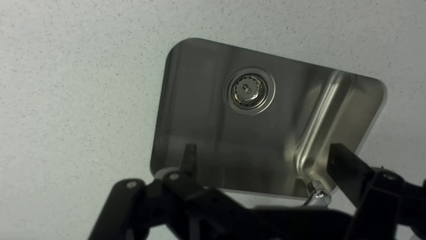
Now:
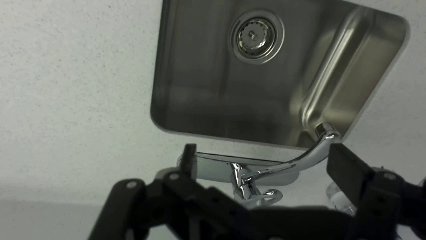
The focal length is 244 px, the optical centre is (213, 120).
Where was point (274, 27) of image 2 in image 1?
[265, 82]
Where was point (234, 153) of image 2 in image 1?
hidden
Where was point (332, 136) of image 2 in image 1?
[322, 195]
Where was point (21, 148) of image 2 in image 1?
[22, 202]
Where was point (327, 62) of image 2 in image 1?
[317, 112]
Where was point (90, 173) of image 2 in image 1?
[87, 225]
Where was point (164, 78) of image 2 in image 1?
[163, 129]
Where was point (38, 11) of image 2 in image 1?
[52, 79]
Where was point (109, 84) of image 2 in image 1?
[112, 140]
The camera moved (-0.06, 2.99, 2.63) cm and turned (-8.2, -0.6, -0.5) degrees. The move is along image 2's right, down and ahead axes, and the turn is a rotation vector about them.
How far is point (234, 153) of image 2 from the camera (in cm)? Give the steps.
Same point in image 1: hidden, so can't triangulate
Depth ≈ 48.0 cm
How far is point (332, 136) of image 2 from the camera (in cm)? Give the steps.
Same point in image 1: (322, 195)
Lens distortion: small
With the camera's turn undone = (322, 195) rotated by (8.2, 0.6, 0.5) degrees = (321, 159)
Parallax in y = 159 - 136 = 23 px
Pixels from centre = 159 - 120 = 39 px
Depth = (focal length × move down - pixels from centre × move ahead) / parallax = (244 × 2.99 - 39 × 2.63) / 23 = (729.56 - 102.57) / 23 = 626.99 / 23 = 27.3 cm
